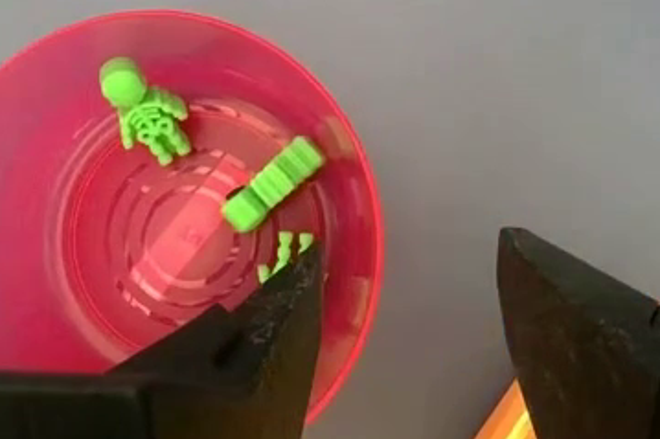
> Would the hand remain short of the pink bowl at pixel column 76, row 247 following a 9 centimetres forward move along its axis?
no
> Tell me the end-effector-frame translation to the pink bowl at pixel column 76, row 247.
left: 9.4 centimetres, down: 3.5 centimetres, forward: 6.8 centimetres
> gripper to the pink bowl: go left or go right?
left
